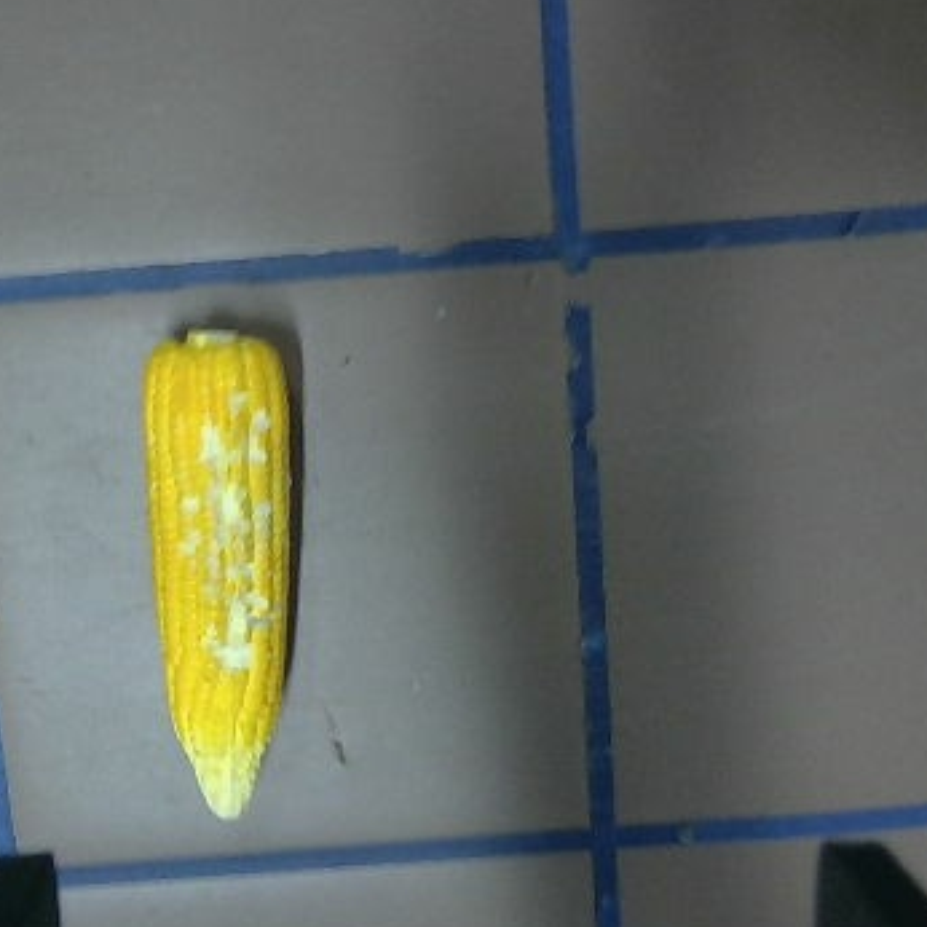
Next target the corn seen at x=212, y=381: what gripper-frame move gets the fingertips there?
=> You'd move 5.3 centimetres to the left, 4.7 centimetres up and 27.3 centimetres forward.
